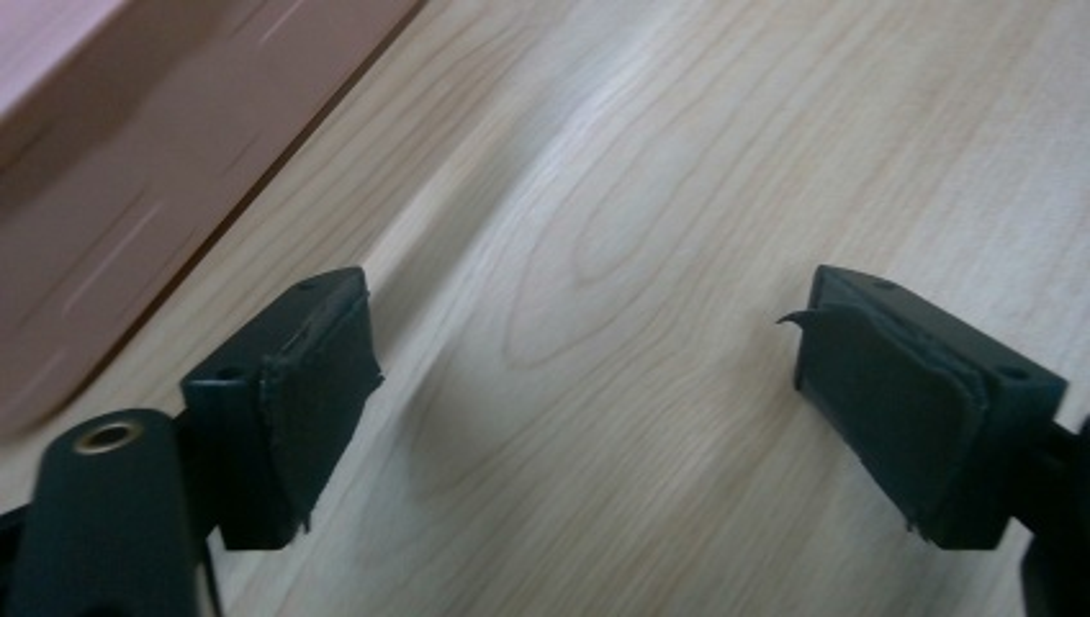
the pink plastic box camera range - 96 mm
